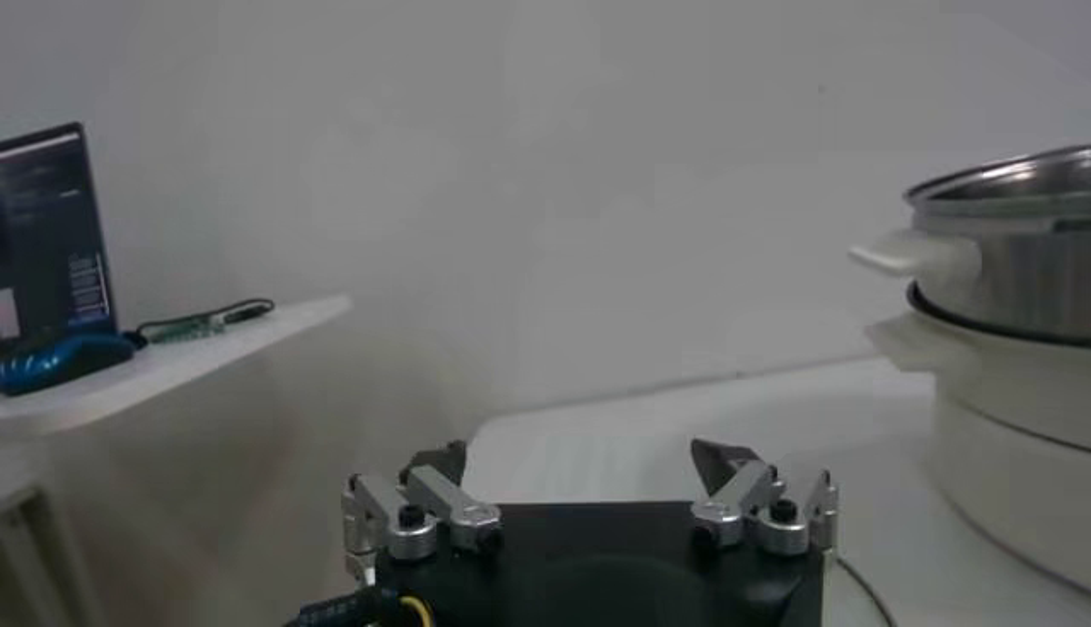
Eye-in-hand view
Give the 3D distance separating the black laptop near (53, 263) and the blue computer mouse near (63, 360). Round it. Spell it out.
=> Twenty-nine centimetres.
